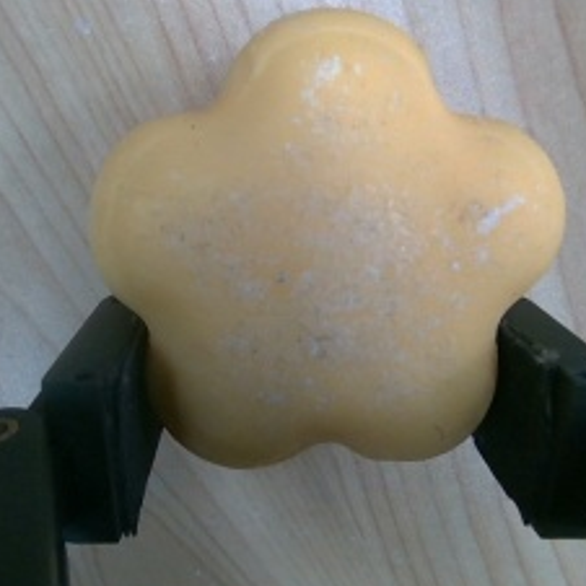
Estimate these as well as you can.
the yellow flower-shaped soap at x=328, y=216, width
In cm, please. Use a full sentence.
The physical width of the yellow flower-shaped soap at x=328, y=216 comes out to 5.9 centimeters.
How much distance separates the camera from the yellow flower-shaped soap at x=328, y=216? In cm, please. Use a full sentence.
The yellow flower-shaped soap at x=328, y=216 appears at a camera distance of 6.8 centimeters.
